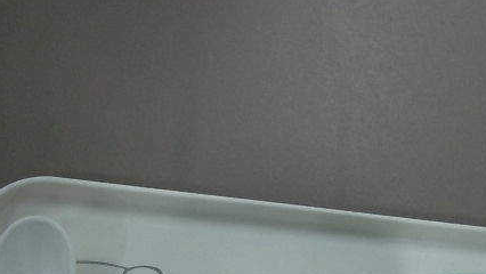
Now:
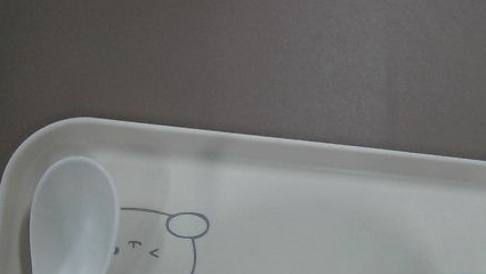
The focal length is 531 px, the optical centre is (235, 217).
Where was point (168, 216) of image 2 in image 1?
[124, 269]
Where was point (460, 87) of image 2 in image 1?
[408, 147]
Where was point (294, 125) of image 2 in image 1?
[249, 182]
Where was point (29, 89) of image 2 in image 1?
out of view
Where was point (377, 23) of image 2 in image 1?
[330, 85]
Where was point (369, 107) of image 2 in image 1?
[320, 166]
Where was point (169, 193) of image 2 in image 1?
[126, 247]
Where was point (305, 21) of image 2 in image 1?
[262, 83]
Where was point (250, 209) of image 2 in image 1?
[203, 263]
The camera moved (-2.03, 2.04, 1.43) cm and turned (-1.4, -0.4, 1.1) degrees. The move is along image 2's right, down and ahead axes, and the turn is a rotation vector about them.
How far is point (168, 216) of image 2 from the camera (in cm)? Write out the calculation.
In image 1: (124, 269)
Lens distortion: small
Corrected for the turn = (124, 269) rotated by (1.4, 0.4, -1.1) degrees = (129, 258)
Disparity in y = 258 − 216 = 42 px
Pixels from centre = 258 − 217 = 41 px
Depth = (focal length × move down − pixels from centre × move ahead) ÷ disparity = (531 × 2.04 − 41 × 1.43) ÷ 42 = (1083.24 − 58.63) ÷ 42 = 1024.61 ÷ 42 = 24.4 cm
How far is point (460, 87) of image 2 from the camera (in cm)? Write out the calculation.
In image 1: (408, 147)
Lens distortion: small
Corrected for the turn = (408, 147) rotated by (1.4, 0.4, -1.1) degrees = (411, 130)
Disparity in x = 411 − 460 = -49 px
Pixels from centre = 411 − 235 = 176 px
Depth = (focal length × move right − pixels from centre × move ahead) ÷ disparity = (531 × (-2.03) − 176 × 1.43) ÷ (-49) = (-1077.93 − 251.68) ÷ (-49) = -1329.61 ÷ (-49) = 27.1 cm
